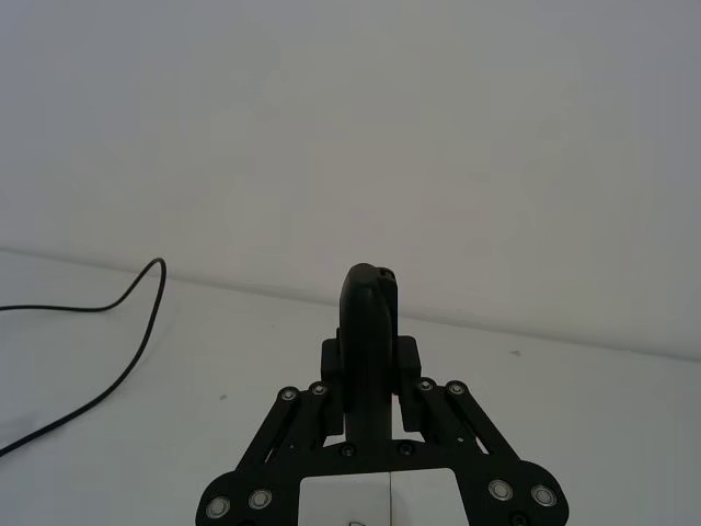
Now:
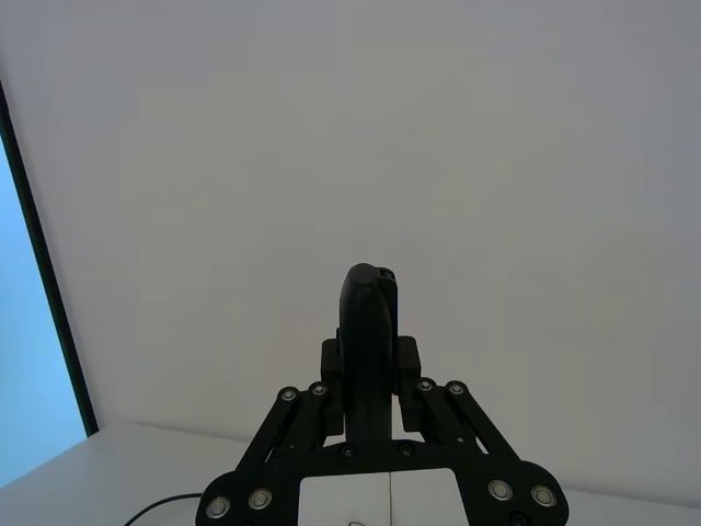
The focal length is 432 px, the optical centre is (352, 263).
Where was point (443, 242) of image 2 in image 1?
[349, 49]
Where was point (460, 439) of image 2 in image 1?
on the gripper
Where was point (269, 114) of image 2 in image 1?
out of view
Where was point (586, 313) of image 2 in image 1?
[481, 150]
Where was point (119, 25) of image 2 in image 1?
out of view
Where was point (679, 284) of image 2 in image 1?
[572, 127]
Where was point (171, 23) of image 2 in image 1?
out of view
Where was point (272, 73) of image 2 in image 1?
out of view
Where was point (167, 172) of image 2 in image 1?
out of view
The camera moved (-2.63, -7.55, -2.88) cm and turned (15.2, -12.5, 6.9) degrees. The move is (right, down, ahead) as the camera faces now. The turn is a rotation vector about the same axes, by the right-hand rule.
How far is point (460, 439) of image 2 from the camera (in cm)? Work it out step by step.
In image 1: it moves with the camera, so can't triangulate
Estimated depth ~ 12.3 cm
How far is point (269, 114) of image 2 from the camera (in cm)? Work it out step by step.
In image 1: out of view, so can't triangulate
Estimated depth ~ 52.2 cm
